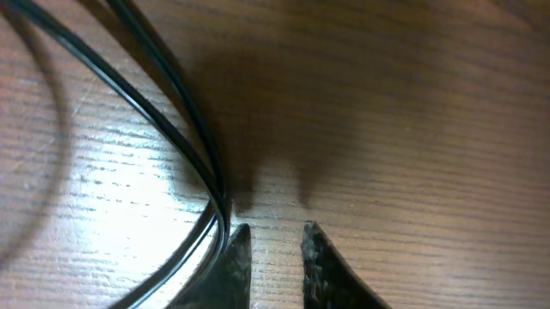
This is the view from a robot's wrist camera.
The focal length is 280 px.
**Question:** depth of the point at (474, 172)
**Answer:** About 4.7in from the camera.

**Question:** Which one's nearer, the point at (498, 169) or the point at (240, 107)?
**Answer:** The point at (240, 107), I think.

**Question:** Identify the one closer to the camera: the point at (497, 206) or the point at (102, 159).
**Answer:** The point at (102, 159) is in front.

